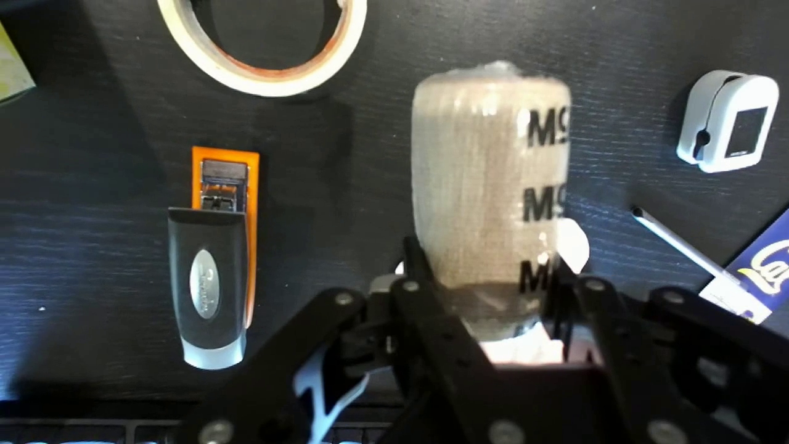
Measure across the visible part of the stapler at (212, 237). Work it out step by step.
Real span ≈ 12.4 cm
Opposite edges: (208, 369), (215, 149)
Apparent span = √((215 − 208)² + (369 − 149)²) = 220 px
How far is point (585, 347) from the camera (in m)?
0.112
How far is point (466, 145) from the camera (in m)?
0.133
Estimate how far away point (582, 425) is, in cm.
8.2
